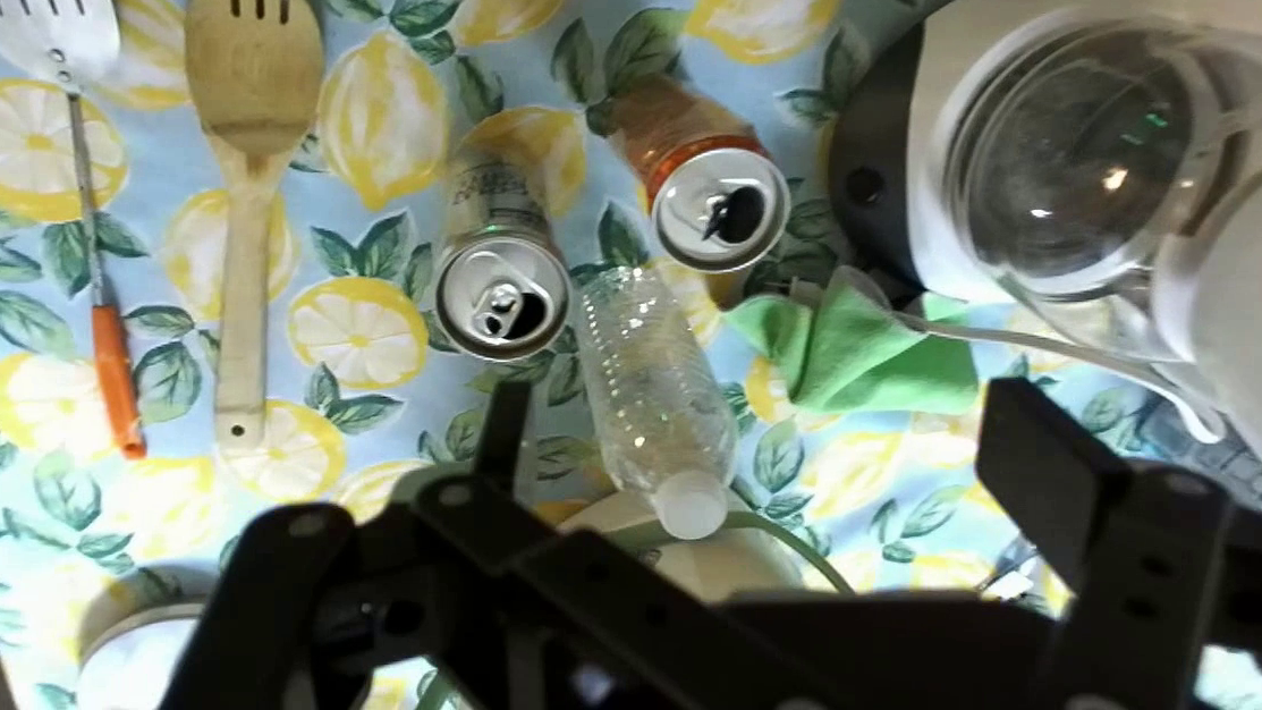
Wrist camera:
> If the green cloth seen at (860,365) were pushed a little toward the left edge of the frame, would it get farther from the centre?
No
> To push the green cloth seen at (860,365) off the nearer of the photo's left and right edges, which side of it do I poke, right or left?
Left
